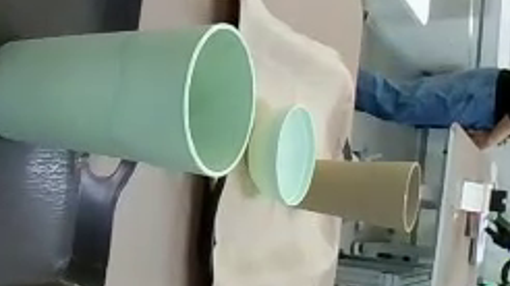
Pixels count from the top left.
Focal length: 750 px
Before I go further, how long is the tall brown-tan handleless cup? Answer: Approximately 13.3 cm.
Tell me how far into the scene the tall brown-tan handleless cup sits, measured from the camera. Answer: Approximately 89.9 cm.
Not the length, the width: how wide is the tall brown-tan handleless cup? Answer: Approximately 7.1 cm.
